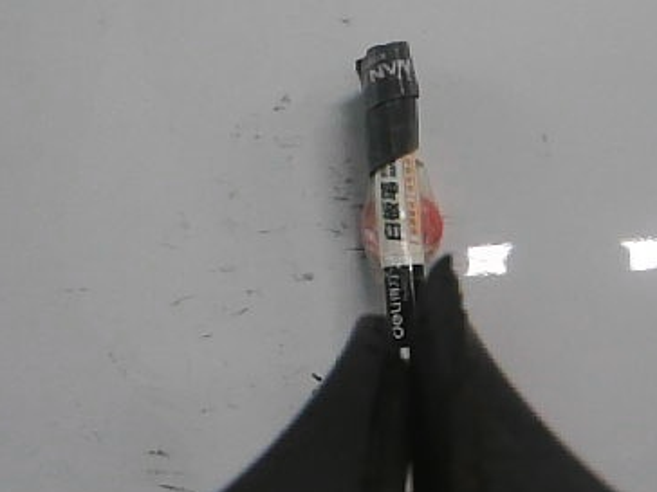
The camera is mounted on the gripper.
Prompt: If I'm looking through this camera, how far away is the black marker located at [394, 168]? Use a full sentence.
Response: Seen from the camera, the black marker located at [394, 168] lies at a depth of 309 mm.

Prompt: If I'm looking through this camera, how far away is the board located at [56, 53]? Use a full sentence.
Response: Seen from the camera, the board located at [56, 53] lies at a depth of 351 mm.

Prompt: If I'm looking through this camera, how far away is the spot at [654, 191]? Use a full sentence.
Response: Seen from the camera, the spot at [654, 191] lies at a depth of 329 mm.

